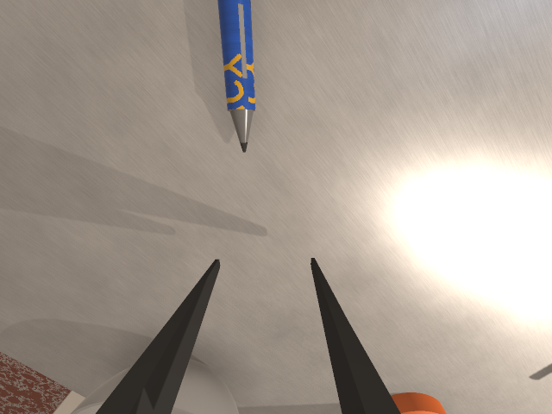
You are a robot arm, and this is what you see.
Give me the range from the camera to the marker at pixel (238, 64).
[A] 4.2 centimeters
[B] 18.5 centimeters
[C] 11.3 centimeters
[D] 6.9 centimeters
[C] 11.3 centimeters
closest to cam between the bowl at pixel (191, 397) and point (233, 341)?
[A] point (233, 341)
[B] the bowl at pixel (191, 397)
[B] the bowl at pixel (191, 397)
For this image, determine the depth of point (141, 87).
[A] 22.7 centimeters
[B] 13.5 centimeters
[B] 13.5 centimeters
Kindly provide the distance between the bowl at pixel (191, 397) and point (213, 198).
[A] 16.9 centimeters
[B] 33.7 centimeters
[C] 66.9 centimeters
[A] 16.9 centimeters
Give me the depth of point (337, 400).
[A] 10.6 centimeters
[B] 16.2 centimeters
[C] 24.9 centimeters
[C] 24.9 centimeters
